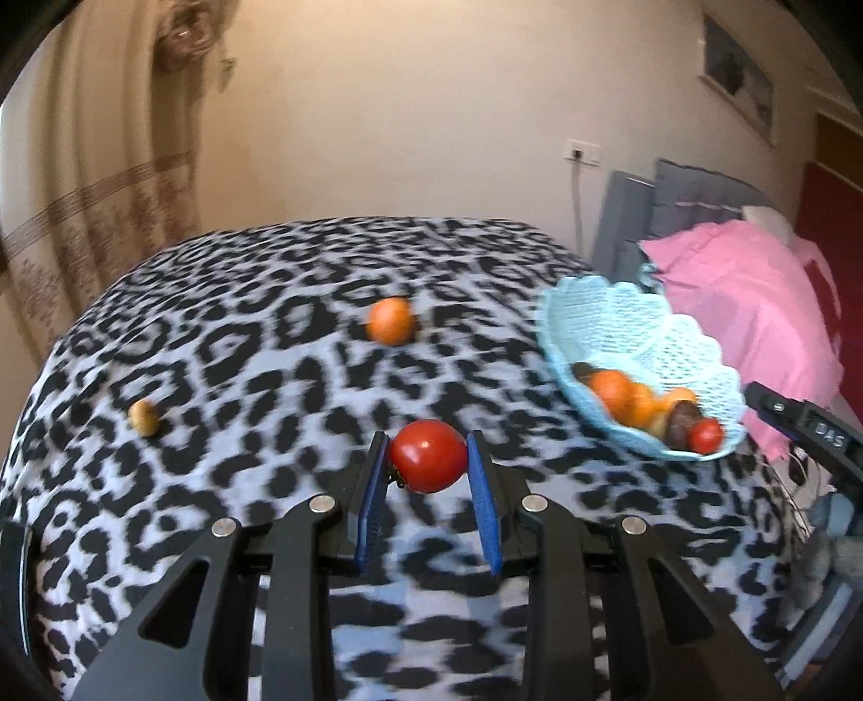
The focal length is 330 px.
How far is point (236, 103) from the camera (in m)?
0.769
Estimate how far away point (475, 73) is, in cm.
85.6
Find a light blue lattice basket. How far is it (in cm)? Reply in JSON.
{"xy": [597, 322], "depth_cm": 31.1}
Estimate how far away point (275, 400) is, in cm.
22.8
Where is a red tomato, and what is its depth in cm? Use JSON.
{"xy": [430, 453], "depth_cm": 11.3}
